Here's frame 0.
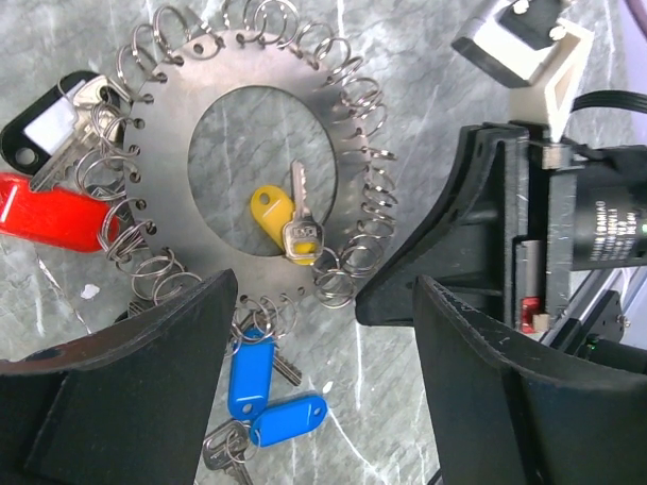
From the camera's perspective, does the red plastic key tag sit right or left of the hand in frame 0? Left
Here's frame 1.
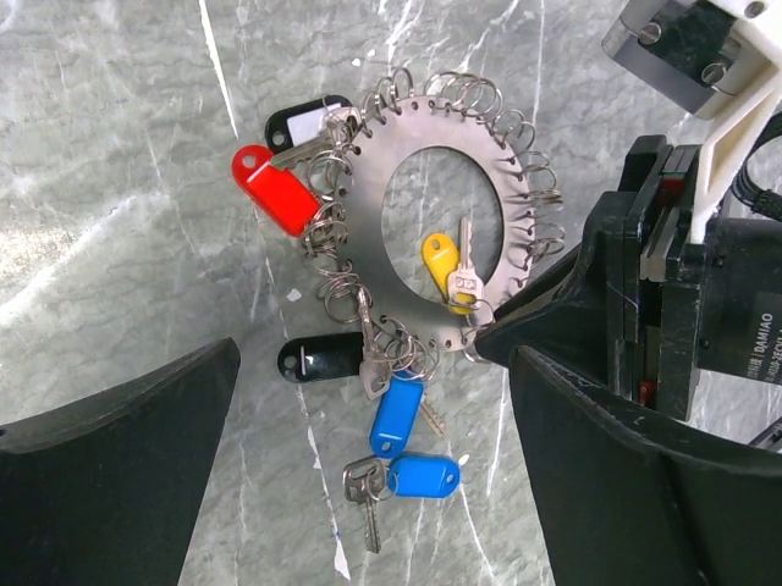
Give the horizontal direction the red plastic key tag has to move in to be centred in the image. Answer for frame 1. Right
